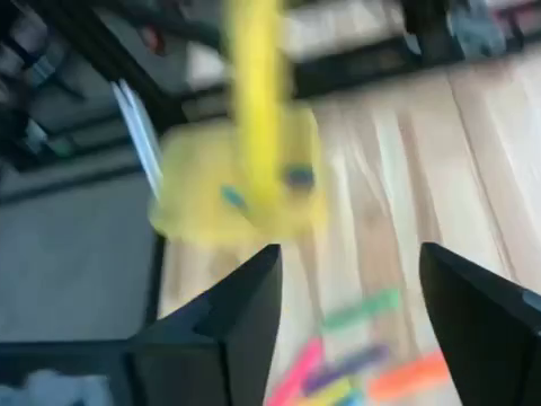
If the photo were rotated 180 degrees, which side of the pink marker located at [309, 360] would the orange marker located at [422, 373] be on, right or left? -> left
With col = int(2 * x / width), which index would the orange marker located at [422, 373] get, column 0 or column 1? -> column 1
